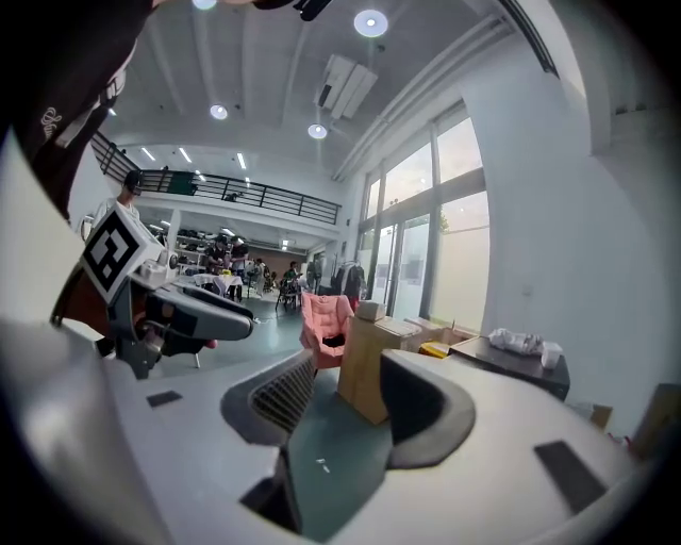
farther of the point at (254, 298) and the point at (405, 231): the point at (254, 298)
depth of the point at (485, 213): 1.6 meters
the point at (301, 287) ↔ the point at (327, 326) distance: 3.0 meters
